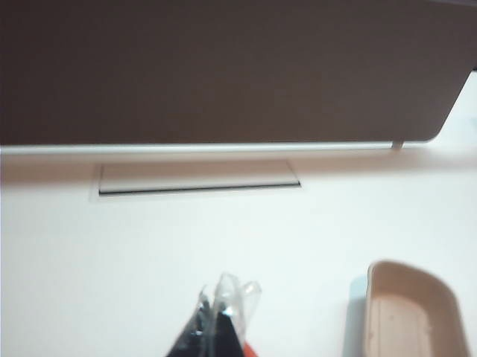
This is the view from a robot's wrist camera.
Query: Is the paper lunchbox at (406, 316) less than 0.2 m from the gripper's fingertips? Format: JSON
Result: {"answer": false}
